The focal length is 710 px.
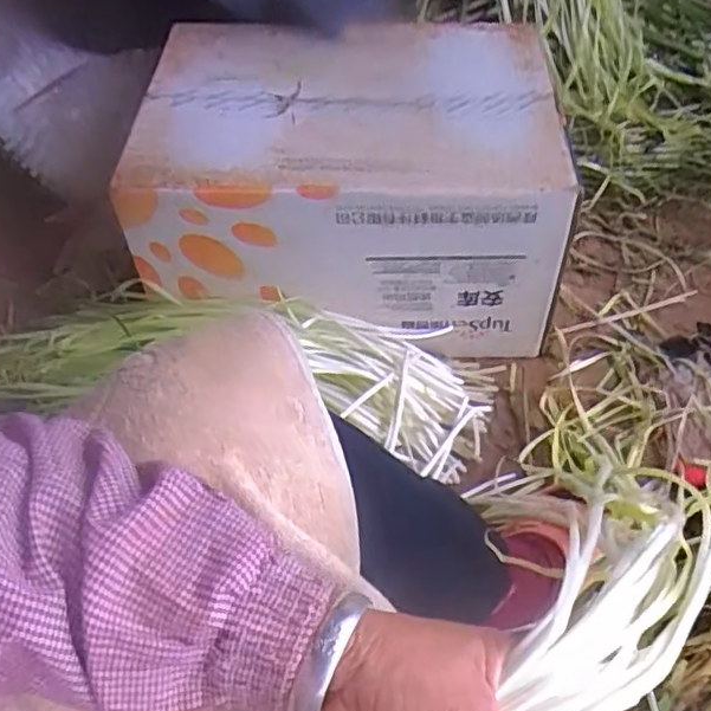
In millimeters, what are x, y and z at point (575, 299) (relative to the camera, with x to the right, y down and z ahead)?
(278, -69, 887)

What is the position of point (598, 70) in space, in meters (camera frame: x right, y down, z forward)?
(0.358, -0.417, 1.057)

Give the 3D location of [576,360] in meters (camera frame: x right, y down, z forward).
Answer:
(0.261, 0.006, 0.822)

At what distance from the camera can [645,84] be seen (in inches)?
41.24

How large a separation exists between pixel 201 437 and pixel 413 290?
1.521 ft

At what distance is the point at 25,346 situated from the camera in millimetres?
731

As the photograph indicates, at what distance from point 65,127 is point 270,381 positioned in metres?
0.699

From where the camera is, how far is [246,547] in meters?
0.264

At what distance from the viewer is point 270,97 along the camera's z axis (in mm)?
771

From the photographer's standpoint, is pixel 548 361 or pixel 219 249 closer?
pixel 219 249

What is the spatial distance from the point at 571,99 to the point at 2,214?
815 mm

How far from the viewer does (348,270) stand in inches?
28.74

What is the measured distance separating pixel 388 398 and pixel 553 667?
457mm

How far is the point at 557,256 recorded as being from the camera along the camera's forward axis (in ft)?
2.357

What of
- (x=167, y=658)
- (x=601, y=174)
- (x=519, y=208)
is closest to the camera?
(x=167, y=658)

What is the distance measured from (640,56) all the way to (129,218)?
799mm

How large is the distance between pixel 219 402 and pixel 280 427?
0.105 feet

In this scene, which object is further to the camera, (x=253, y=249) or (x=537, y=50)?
(x=537, y=50)

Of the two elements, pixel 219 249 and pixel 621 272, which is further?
pixel 621 272

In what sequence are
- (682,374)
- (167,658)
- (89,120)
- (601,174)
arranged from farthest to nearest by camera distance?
(601,174) > (89,120) > (682,374) > (167,658)

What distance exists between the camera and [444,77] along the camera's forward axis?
0.766 m

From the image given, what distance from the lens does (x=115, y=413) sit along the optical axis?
31.5cm

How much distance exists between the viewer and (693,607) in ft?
0.941
